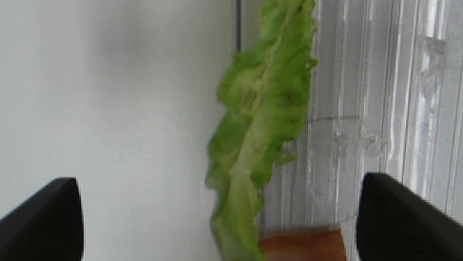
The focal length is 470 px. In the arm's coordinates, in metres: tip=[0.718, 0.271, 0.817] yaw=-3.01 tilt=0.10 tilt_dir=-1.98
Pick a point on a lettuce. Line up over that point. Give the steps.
Lettuce: at (263, 125)
Spot straight below the gripper: (204, 102)
Error right in the picture ≈ 0.024 m
Error up in the picture ≈ -0.004 m
Picture right, in the arm's axes = (cos(yaw), sin(yaw)) = (cos(-3.01), sin(-3.01)) = (-0.991, -0.131)
Picture up, in the arm's axes = (-sin(yaw), cos(yaw)) = (0.131, -0.991)
Move = error right * picture right + error up * picture up = 0.024 * (-0.991, -0.131) + (-0.004) * (0.131, -0.991) = (-0.024, 0.001) m
Goal = tip + move = (0.718, 0.271) + (-0.024, 0.001) = (0.694, 0.272) m
Length of the move = sqrt((-0.024)^2 + 0.001^2) = 0.024 m
Lined up before moving (within 0.02 m)? 0.024 >= 0.02, so no
